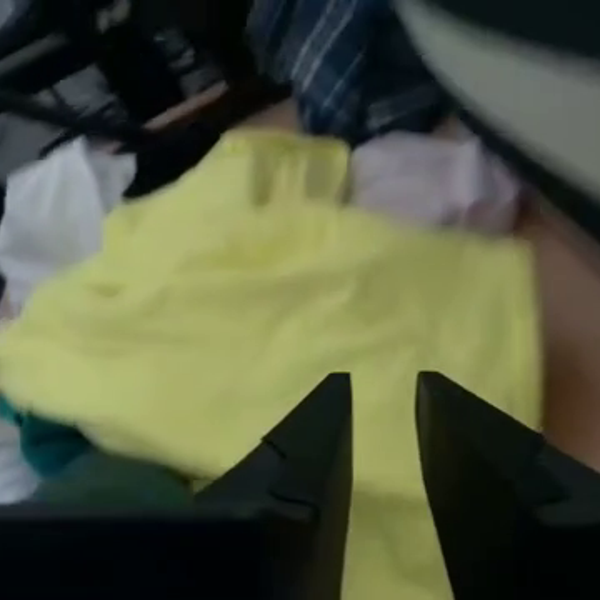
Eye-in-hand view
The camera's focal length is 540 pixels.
Query: Is a rightward sweep from the image centre the one that risks meeting the white garment near [429, 180]?
Result: Yes.
Query: If you read the photo like a line of English text, does the white garment near [429, 180] come before or after the middle?
Result: After.
